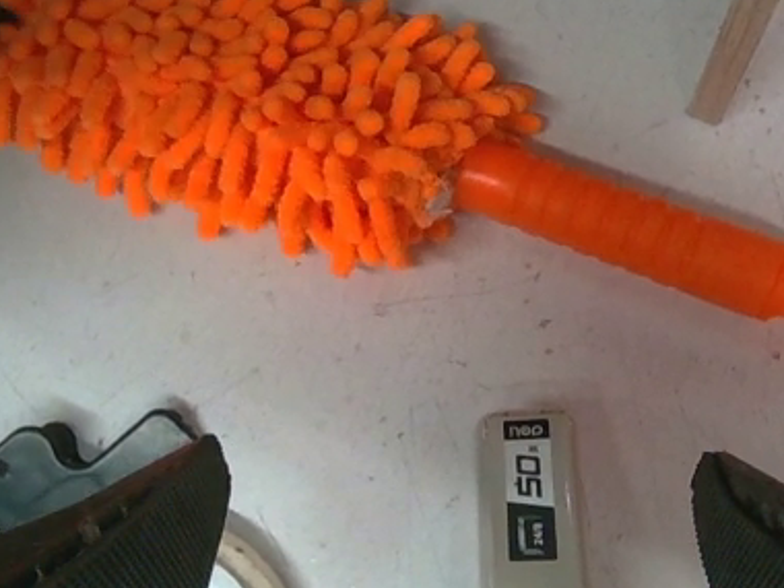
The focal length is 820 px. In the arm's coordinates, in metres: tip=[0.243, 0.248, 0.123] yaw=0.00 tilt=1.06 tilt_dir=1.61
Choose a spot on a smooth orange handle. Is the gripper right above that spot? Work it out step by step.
Smooth orange handle: at (710, 258)
Spot straight below the gripper: (486, 484)
Error right in the image ≈ 0.065 m
Error up in the image ≈ 0.066 m
Image right, in the arm's axes = (cos(yaw), sin(yaw)) = (cos(0.00), sin(0.00)) = (1.000, 0.000)
Image up, in the arm's axes = (-sin(yaw), cos(yaw)) = (0.000, 1.000)
Move = error right × image right + error up × image up = 0.065 × (1.000, 0.000) + 0.066 × (0.000, 1.000) = (0.065, 0.066) m
New position = tip + move = (0.243, 0.248) + (0.065, 0.066) = (0.308, 0.314) m
Length of the move = √(0.065² + 0.066²) = 0.093 m
Lined up (within 0.02 m)? 0.093 ≥ 0.02, so no
